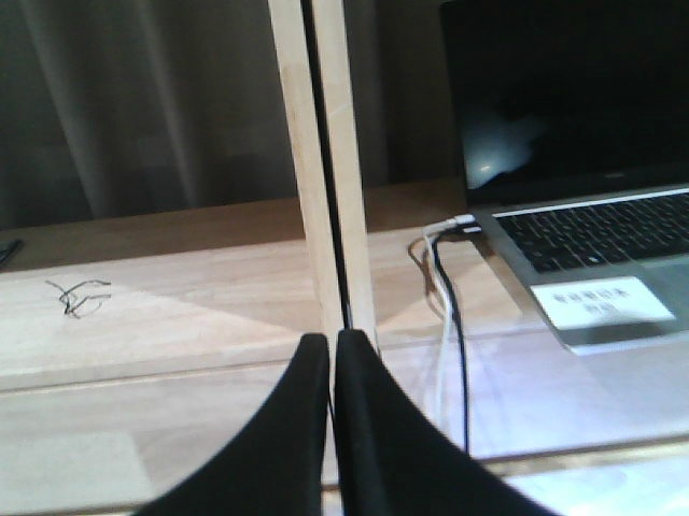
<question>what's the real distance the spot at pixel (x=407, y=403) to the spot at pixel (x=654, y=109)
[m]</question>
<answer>0.586</answer>
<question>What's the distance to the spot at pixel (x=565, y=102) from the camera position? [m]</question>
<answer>0.550</answer>
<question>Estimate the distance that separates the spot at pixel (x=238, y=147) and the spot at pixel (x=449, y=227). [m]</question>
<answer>0.342</answer>
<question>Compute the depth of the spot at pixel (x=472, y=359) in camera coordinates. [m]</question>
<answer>0.425</answer>
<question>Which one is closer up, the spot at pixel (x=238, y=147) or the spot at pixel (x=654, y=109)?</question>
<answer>spot at pixel (x=654, y=109)</answer>
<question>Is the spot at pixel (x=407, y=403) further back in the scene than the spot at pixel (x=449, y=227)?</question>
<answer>no</answer>
